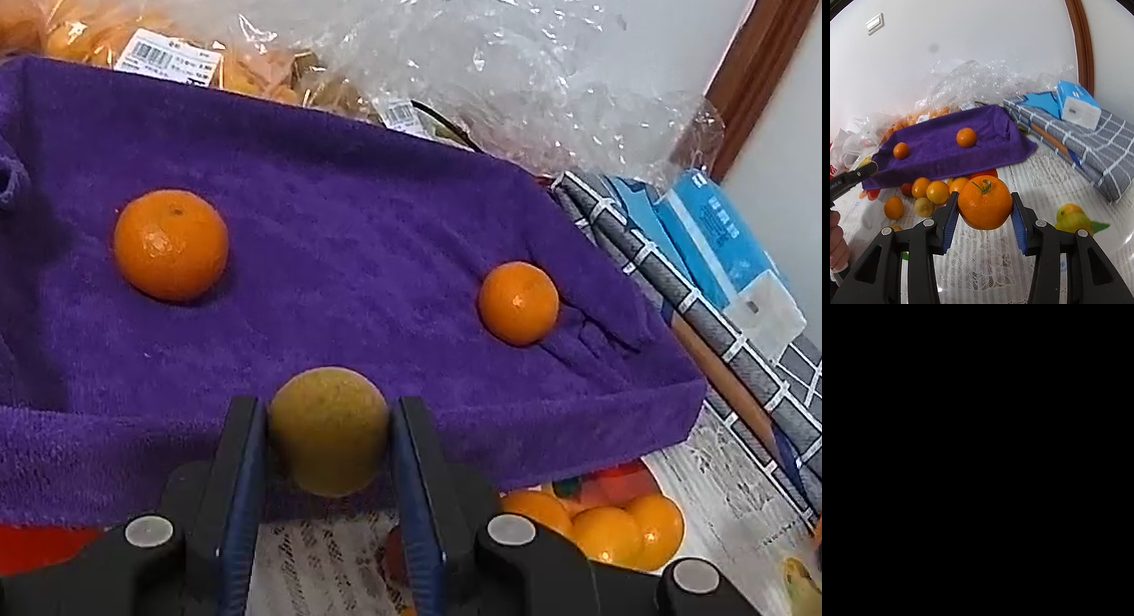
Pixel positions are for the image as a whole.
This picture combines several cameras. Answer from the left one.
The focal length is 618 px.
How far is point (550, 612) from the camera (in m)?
0.06
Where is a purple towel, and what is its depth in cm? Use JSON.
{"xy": [338, 204], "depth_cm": 33.2}
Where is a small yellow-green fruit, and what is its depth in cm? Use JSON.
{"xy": [329, 430], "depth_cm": 11.2}
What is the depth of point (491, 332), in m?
0.29
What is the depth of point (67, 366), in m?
0.18
